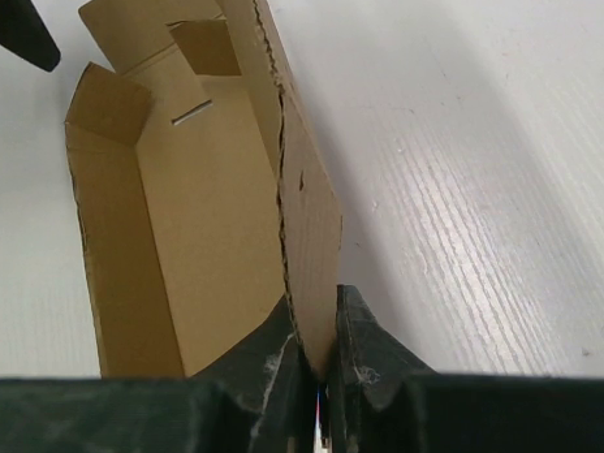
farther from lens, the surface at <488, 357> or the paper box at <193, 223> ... the paper box at <193, 223>
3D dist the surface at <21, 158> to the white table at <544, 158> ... 344 millimetres
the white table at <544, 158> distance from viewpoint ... 247 millimetres
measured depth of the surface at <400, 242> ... 258 millimetres
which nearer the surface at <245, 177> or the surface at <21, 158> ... the surface at <245, 177>
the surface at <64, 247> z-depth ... 333 millimetres
